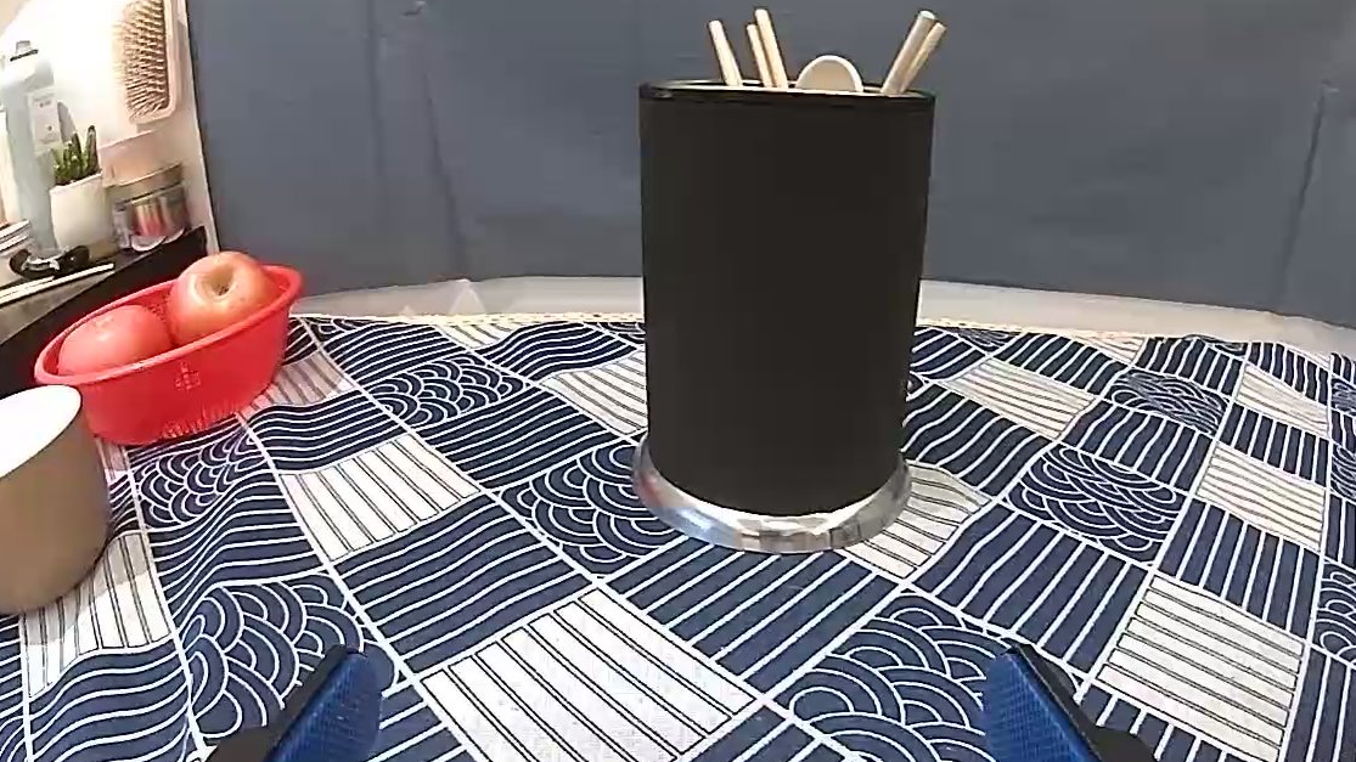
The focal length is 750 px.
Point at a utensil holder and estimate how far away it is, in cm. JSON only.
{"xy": [785, 208], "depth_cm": 22.0}
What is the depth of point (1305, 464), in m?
0.310
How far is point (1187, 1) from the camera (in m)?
0.385
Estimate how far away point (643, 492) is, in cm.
30.2
